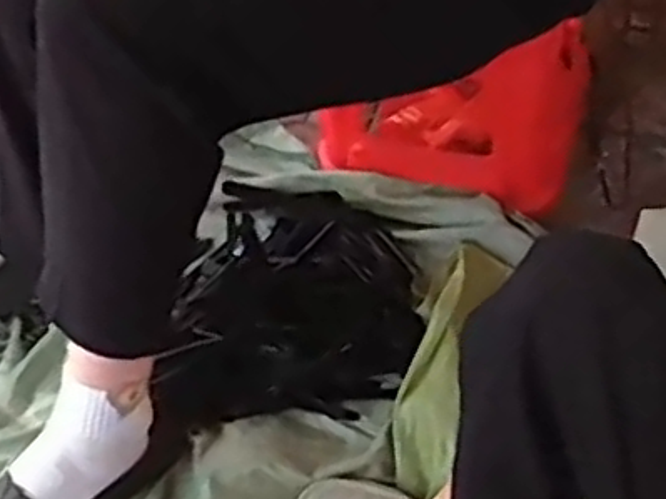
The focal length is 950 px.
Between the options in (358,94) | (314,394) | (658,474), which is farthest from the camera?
(314,394)

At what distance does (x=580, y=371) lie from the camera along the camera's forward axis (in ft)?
1.817

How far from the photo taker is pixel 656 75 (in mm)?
1205

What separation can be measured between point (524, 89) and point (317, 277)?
340 mm

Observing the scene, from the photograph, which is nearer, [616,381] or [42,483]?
[616,381]

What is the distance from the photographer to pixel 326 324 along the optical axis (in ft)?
3.244

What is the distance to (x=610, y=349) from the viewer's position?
56.0 centimetres

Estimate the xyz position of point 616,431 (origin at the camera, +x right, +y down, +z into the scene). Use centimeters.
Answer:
(16.6, 10.6, 53.3)

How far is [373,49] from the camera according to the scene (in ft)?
2.615

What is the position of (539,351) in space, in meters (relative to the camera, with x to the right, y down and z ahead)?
(0.127, 0.062, 0.570)

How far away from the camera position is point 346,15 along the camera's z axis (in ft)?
2.561

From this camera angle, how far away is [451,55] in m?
0.802

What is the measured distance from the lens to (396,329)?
99.9cm

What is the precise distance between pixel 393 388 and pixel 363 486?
0.122 meters

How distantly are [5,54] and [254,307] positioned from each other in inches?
13.08

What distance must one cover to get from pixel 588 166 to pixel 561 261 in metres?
0.572

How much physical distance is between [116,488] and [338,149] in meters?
0.461

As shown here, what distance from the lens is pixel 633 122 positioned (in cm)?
116.7

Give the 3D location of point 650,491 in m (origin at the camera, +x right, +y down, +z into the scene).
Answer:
(0.183, 0.139, 0.522)

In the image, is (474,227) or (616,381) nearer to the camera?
(616,381)

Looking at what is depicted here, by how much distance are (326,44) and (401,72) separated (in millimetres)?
67

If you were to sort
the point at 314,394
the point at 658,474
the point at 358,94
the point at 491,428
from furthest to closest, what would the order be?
the point at 314,394 → the point at 358,94 → the point at 491,428 → the point at 658,474
